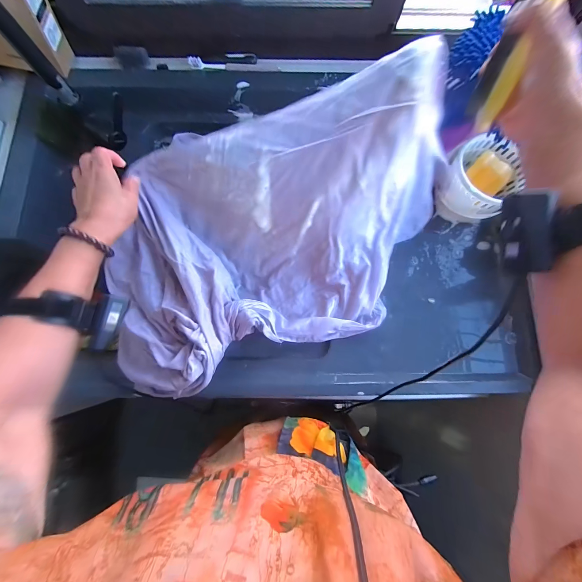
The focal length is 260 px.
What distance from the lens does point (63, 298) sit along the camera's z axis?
28.6 cm

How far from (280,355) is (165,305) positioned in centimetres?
21.4

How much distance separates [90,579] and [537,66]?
1.841 ft

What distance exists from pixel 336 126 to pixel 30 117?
0.566 m

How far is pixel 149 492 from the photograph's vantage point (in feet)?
0.799

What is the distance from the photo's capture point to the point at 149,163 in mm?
393

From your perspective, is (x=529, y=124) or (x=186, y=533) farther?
(x=529, y=124)

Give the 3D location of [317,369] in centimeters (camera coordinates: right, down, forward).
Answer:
(4.8, 14.2, 46.6)

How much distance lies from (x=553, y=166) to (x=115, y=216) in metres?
0.479

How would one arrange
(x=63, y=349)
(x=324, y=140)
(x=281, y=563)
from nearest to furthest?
(x=281, y=563) → (x=63, y=349) → (x=324, y=140)

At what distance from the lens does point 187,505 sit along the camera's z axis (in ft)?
0.741

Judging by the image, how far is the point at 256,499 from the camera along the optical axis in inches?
9.54

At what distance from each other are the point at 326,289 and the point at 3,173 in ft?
2.043

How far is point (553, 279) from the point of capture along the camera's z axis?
226 millimetres

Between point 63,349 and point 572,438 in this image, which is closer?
point 572,438

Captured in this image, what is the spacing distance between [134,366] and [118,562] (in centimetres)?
26.7

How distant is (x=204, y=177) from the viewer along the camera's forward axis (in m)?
0.399

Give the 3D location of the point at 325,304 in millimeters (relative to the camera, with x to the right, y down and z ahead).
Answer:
(63, 24, 470)

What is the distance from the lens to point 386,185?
0.401m

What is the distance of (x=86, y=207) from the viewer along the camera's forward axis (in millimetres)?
324

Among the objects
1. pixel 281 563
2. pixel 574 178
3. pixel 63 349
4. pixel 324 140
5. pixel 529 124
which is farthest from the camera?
pixel 324 140

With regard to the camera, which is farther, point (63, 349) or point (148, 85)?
point (148, 85)

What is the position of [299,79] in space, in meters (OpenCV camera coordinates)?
(0.017, -0.429, 0.522)
